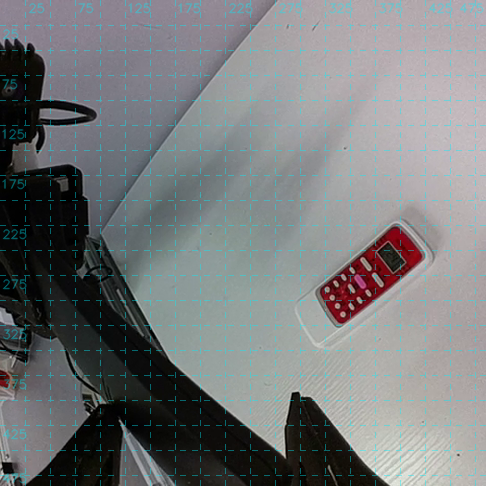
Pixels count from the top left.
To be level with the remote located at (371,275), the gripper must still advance 6.9 inches.
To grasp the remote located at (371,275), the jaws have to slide right.
